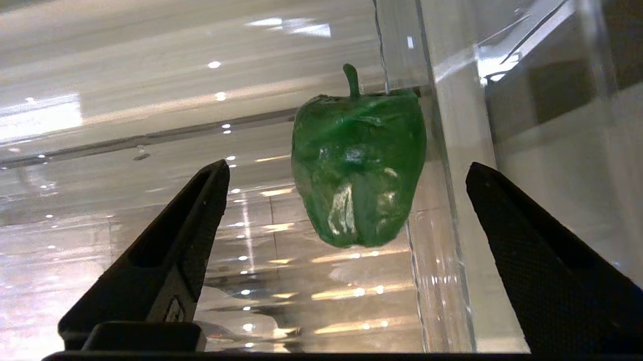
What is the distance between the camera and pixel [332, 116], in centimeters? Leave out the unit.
15.4

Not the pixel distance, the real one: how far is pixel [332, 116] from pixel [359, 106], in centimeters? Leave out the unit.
1.4

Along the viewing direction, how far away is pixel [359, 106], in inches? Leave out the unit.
6.1

